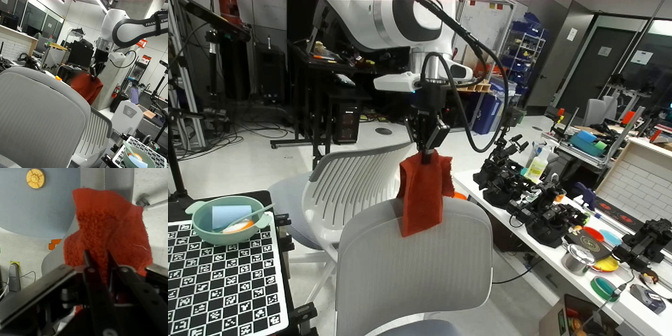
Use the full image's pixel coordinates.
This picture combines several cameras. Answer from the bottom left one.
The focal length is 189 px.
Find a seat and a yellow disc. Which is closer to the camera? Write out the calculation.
Seat: pixel (12, 209), depth ≈ 79.4 cm
Yellow disc: pixel (35, 179), depth ≈ 71.2 cm
Compare the depths: 71.2 < 79.4
Closer: yellow disc
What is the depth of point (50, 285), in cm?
10.9
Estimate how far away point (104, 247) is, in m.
0.156
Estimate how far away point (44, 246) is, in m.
1.333
